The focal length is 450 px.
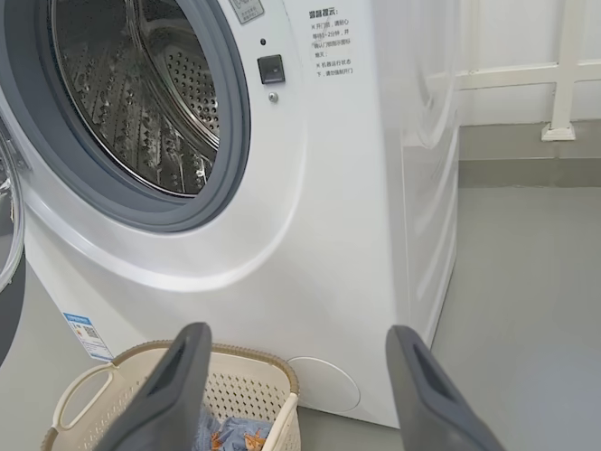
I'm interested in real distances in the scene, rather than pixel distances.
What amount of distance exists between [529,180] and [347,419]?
738 millimetres

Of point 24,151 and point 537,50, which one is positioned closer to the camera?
point 24,151

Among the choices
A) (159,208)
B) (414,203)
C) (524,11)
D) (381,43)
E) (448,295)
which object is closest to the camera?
(381,43)

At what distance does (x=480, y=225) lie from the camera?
951 mm

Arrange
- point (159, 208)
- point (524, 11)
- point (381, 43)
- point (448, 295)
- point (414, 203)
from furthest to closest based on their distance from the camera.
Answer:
point (524, 11), point (448, 295), point (159, 208), point (414, 203), point (381, 43)

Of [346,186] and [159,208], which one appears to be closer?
[346,186]

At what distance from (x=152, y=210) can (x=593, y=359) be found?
24.32 inches

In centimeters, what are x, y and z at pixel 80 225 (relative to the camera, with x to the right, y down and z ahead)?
(-29.8, 0.0, 59.0)

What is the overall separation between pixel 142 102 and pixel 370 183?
376 millimetres

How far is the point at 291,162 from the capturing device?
16.27 inches

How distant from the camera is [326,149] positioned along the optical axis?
1.246 feet

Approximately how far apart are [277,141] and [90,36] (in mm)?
312

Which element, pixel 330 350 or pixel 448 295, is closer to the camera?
pixel 330 350

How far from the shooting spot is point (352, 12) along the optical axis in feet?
1.044

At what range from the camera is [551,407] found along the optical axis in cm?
54.3

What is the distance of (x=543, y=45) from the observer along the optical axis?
0.996 meters

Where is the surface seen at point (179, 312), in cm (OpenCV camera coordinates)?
(-16.3, 11.7, 58.5)

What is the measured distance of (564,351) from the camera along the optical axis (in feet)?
2.026

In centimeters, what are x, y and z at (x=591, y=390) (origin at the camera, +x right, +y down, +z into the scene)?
(36.9, 21.0, 55.2)

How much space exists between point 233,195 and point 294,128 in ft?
0.377

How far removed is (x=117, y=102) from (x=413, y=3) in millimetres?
383

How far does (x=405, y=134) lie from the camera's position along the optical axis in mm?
411

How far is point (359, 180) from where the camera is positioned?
1.249 ft
